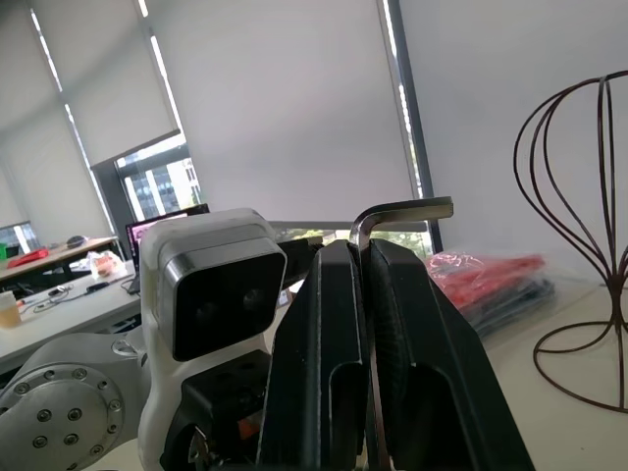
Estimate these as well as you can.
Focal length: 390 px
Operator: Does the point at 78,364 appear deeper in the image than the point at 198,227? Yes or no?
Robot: Yes.
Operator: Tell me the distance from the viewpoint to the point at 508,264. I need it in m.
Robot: 0.541 m.
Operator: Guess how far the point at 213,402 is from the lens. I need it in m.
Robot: 0.136 m.
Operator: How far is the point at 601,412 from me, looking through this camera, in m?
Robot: 0.344 m.
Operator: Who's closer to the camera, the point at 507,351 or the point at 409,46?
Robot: The point at 507,351.
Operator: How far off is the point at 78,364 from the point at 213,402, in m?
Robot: 0.094 m.
